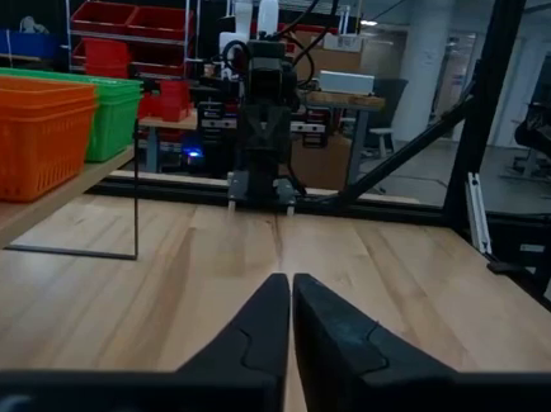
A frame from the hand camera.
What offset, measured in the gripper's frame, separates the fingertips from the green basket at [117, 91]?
Left: 139 mm, then up: 42 mm, then forward: 292 mm.

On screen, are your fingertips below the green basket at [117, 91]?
Yes.

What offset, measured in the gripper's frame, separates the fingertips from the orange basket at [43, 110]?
Left: 146 mm, then up: 35 mm, then forward: 168 mm.

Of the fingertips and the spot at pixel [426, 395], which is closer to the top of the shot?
The fingertips.

